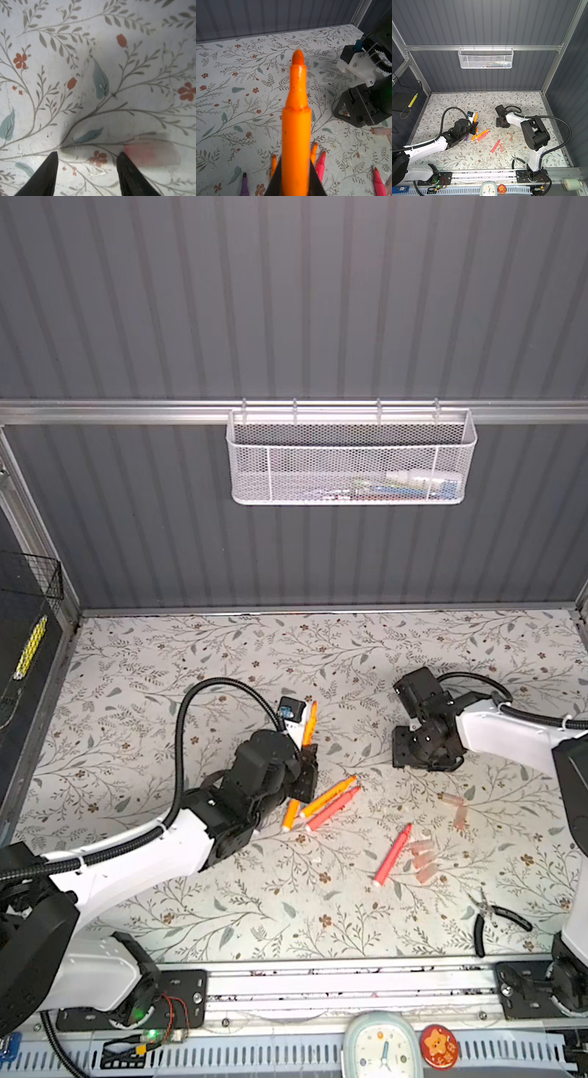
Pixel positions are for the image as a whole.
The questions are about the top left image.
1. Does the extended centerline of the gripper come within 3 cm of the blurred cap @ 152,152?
no
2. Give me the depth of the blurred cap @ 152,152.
I'd say 9.5 cm.
